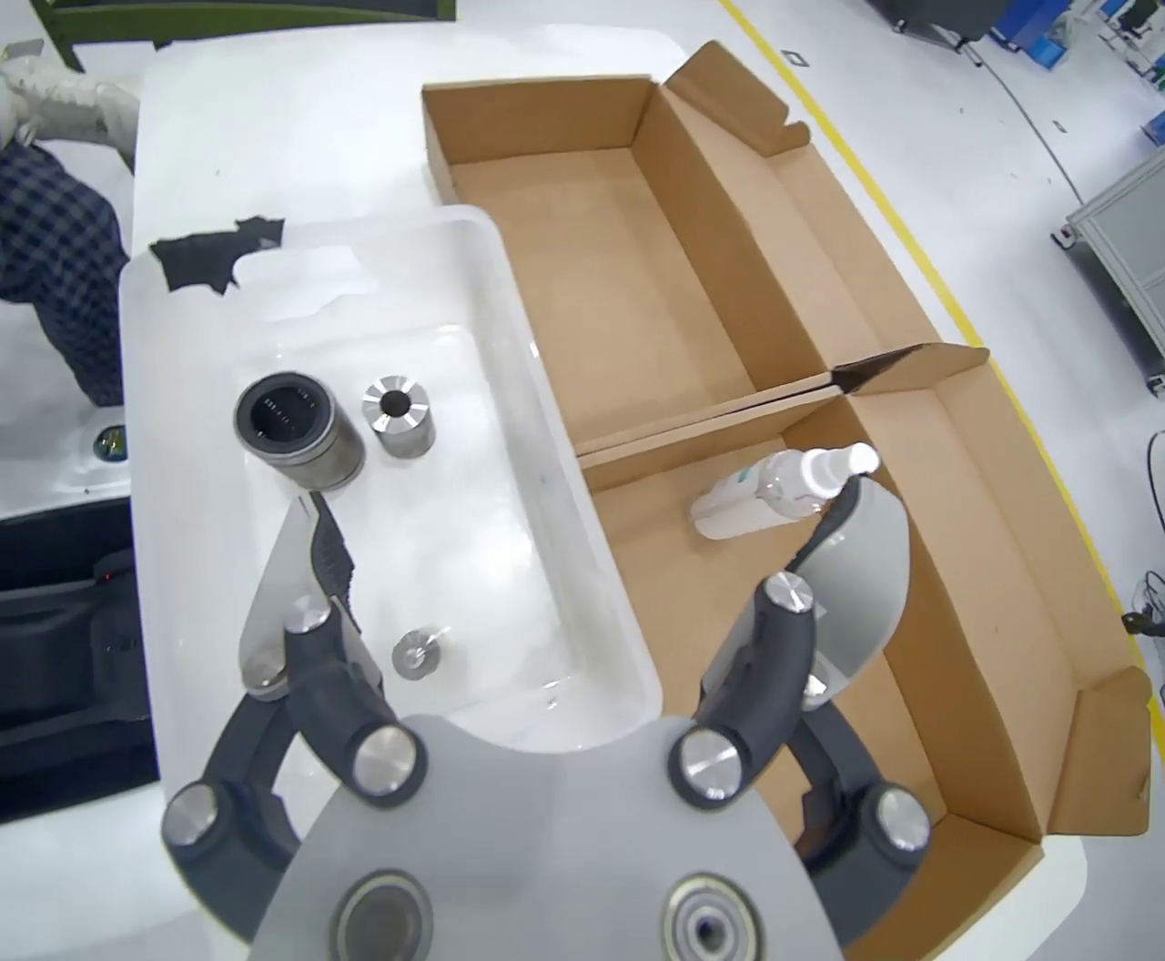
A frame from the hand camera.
how wide is the small plastic bottle, more than 60 mm? Yes or no?
Answer:
no
how wide is the dark cylindrical bearing at pixel [288, 419], more than 70 mm? Yes or no?
Answer:
no
camera to the dark cylindrical bearing at pixel [288, 419] distance pls
(Unit: millimeters)
Answer:
257
How much length does the dark cylindrical bearing at pixel [288, 419] have in millimeters?
Answer:
75
